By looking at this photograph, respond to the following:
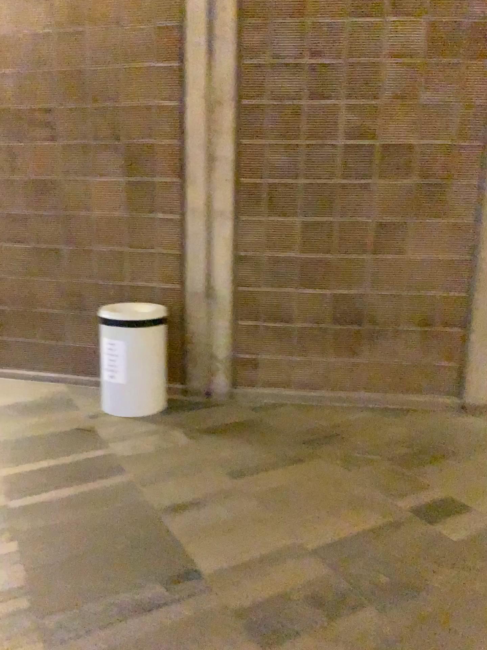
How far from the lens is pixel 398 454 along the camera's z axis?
3123mm

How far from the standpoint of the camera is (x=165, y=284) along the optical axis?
3980mm

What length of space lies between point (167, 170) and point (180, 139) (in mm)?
226

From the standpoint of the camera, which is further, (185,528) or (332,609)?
(185,528)

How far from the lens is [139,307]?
3.79 m

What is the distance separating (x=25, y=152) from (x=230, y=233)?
1.66 metres

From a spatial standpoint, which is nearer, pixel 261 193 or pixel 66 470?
pixel 66 470

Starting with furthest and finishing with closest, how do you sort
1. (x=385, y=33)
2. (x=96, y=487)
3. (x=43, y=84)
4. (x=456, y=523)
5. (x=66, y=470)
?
(x=43, y=84)
(x=385, y=33)
(x=66, y=470)
(x=96, y=487)
(x=456, y=523)

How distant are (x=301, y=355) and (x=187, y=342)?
2.79ft

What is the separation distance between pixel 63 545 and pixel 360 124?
3.07 meters

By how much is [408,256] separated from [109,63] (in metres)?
2.48

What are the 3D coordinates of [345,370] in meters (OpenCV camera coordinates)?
(0.76, 0.39, 4.00)

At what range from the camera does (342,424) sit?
11.8 feet

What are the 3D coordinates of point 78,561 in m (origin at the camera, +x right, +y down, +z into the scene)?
(-0.64, 0.96, 2.13)

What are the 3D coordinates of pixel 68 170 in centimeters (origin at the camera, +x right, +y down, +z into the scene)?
(-127, -108, 396)

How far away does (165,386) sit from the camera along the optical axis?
399cm

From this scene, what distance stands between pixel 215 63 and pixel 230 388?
2.28 metres

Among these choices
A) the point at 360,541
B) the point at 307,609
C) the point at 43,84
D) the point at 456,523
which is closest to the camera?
the point at 307,609

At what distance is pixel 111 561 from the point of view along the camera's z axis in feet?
6.98

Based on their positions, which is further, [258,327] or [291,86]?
[258,327]

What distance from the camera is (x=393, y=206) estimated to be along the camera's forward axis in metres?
3.75

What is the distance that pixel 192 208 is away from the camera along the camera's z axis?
3811mm

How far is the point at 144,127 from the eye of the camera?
3785mm
